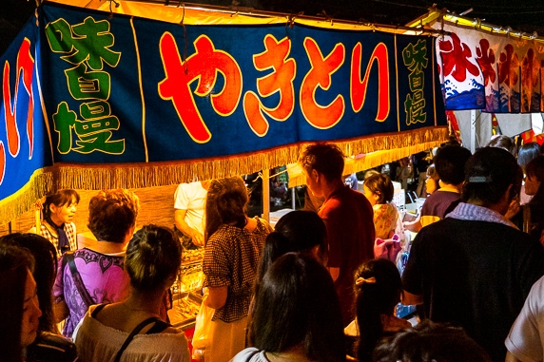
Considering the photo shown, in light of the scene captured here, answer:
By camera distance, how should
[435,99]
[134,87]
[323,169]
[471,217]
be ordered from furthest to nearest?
[435,99] > [323,169] > [134,87] > [471,217]

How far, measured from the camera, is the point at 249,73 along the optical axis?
4.30m

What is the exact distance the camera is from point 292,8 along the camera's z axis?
21.2 m

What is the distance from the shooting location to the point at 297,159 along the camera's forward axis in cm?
462

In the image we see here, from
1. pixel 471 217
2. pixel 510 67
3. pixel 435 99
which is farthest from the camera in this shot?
pixel 510 67

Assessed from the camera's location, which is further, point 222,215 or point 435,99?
point 435,99

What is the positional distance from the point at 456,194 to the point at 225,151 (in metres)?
2.11

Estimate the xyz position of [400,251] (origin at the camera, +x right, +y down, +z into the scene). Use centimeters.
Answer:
(142, 77, 591)

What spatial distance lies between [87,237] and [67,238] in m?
1.92

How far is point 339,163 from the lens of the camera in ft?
14.2

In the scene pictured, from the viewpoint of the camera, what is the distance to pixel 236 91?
4209 mm

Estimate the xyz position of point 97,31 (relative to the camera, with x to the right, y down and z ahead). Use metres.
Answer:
(-1.12, -0.96, 3.42)

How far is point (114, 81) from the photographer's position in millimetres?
3500

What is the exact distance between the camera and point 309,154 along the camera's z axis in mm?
4366

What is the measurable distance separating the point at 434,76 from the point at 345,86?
4.94 feet

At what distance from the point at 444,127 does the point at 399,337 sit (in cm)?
476

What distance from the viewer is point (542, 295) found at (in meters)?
2.12

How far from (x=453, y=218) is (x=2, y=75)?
3.08 metres

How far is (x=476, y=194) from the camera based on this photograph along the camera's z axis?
9.75 ft

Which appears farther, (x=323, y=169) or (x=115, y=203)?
(x=323, y=169)

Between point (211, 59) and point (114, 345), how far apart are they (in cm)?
235

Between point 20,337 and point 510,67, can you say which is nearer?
point 20,337

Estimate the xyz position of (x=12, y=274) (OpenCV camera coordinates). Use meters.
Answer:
(-0.87, 0.31, 1.78)
